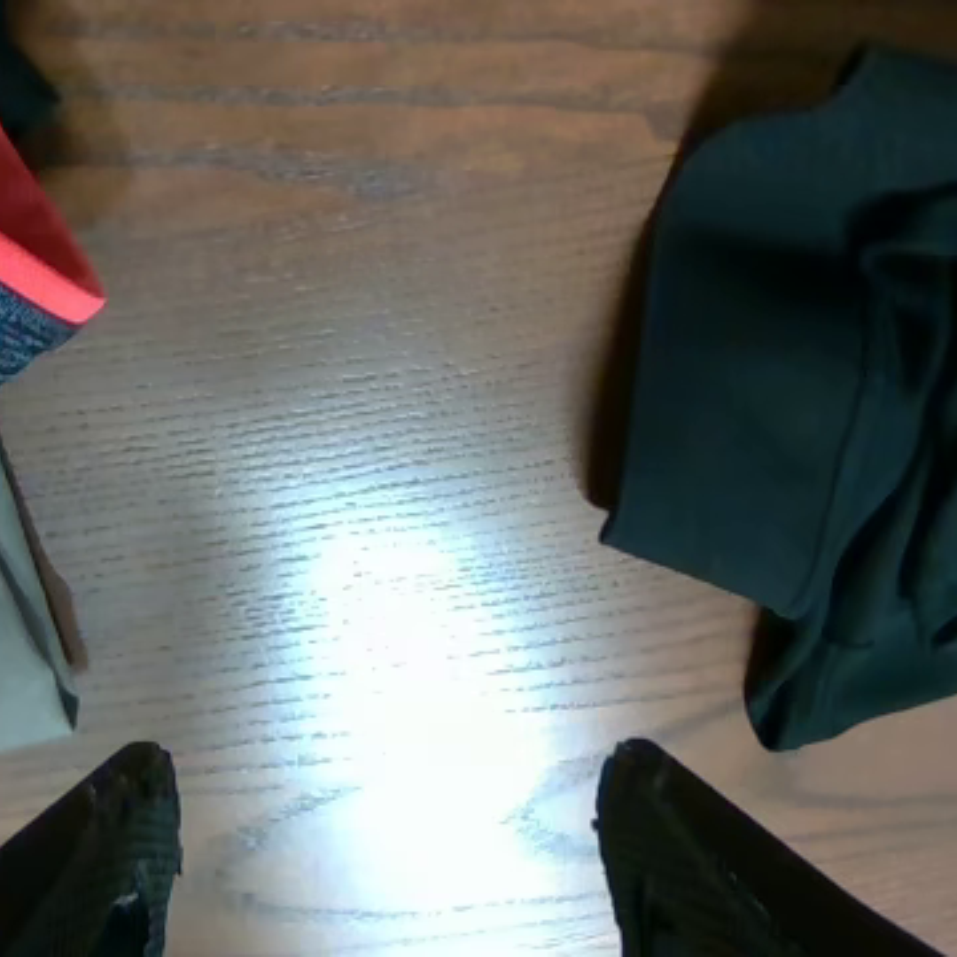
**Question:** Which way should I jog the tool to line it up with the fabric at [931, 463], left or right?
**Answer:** I'd say right.

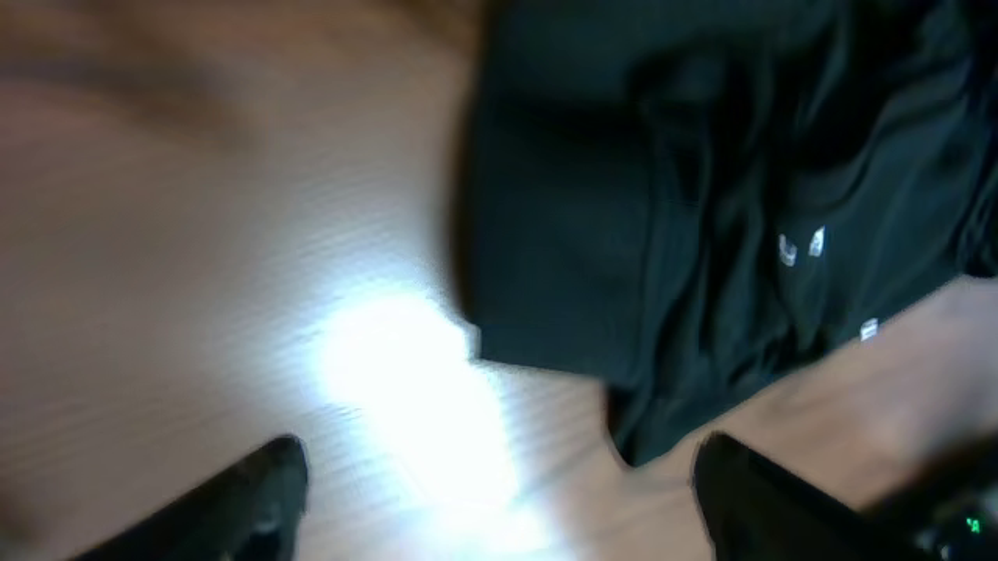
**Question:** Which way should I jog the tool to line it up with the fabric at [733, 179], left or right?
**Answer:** I'd say right.

